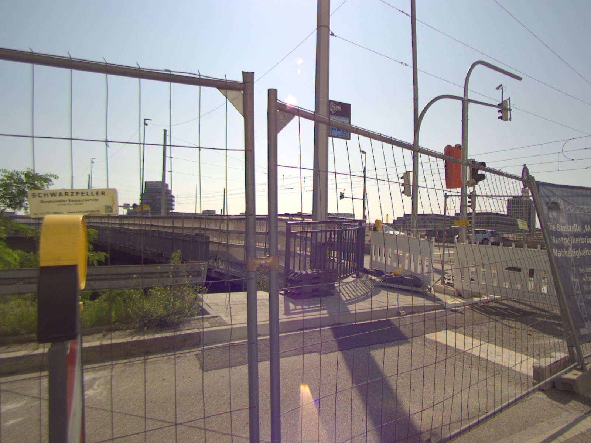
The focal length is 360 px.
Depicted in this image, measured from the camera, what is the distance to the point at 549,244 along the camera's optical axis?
3.85 meters

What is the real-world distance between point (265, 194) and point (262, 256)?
33.4 feet

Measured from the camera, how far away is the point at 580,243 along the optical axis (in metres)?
4.20

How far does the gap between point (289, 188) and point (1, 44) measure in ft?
3.21

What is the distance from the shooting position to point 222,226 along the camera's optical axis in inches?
574

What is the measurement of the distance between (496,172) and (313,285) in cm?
397

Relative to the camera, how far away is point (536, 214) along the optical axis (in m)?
3.78

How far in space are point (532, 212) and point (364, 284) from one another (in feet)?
13.6

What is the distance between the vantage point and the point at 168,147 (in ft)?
4.54

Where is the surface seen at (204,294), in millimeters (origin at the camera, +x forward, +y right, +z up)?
(39358, -9848, -7564)

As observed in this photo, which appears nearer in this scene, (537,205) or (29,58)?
(29,58)

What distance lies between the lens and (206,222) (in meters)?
15.6

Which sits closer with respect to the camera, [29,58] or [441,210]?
[29,58]

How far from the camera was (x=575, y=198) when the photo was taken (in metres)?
4.31

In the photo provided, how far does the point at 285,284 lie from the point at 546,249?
4185 mm

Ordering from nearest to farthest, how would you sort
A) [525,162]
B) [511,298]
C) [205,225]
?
[511,298] < [525,162] < [205,225]

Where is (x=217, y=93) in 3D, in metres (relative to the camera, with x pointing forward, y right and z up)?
(1.29, -0.28, 0.43)

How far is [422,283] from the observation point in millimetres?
7610

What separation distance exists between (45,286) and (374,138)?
4742 mm

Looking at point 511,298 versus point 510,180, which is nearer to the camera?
point 510,180

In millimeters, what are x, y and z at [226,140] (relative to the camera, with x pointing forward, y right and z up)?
(1268, -238, 271)

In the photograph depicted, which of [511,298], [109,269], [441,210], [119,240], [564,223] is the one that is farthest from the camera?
[119,240]

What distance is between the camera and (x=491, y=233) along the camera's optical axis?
31.2 meters
